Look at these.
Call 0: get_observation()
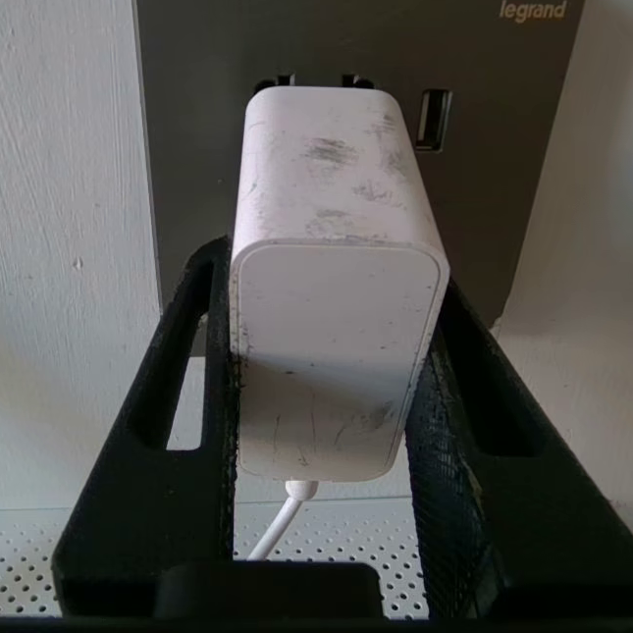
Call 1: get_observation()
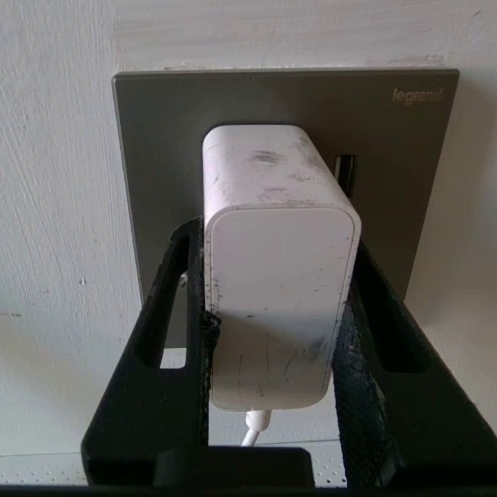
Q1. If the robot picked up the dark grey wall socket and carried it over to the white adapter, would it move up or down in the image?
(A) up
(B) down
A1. B

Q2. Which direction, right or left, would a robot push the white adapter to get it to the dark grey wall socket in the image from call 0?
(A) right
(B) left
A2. A

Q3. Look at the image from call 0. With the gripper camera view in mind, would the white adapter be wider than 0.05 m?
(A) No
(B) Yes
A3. A

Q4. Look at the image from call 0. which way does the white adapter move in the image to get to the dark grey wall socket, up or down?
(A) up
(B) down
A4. A

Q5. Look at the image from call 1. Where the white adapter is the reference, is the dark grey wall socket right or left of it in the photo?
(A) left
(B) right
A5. B

